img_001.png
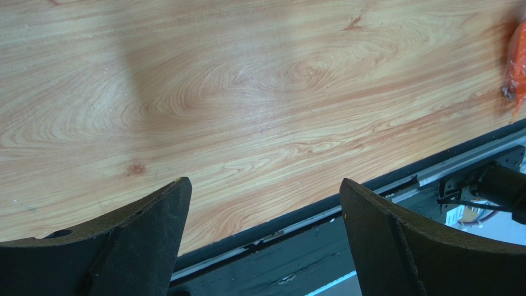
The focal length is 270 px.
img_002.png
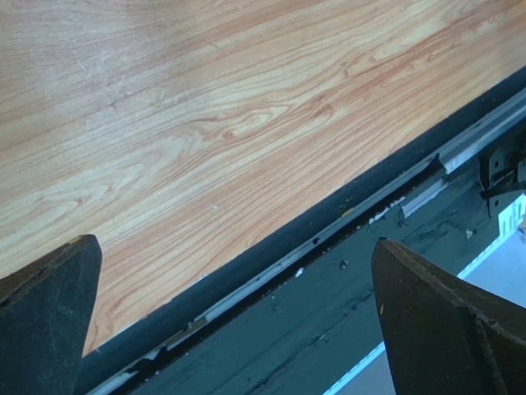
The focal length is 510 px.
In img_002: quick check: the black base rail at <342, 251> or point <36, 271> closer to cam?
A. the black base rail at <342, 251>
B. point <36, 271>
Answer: B
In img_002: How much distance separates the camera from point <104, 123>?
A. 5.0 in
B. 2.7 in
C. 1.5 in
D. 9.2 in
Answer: D
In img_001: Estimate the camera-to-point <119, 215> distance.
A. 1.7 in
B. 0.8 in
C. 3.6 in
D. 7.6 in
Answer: C
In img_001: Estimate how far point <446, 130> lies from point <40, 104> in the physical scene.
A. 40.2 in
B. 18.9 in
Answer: B
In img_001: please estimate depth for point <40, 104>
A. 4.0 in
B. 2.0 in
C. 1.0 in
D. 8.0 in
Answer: D
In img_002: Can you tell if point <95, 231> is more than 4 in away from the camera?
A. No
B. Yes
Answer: B
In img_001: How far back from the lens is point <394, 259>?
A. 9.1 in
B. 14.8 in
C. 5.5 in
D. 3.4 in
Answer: D
